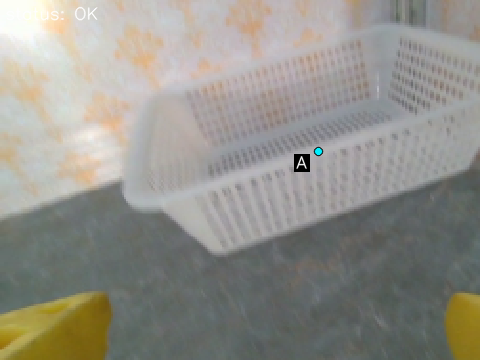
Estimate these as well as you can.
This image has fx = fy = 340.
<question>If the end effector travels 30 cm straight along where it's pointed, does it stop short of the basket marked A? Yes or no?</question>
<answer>no</answer>
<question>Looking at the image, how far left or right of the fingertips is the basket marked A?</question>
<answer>I'd say 2.8 cm to the right.</answer>
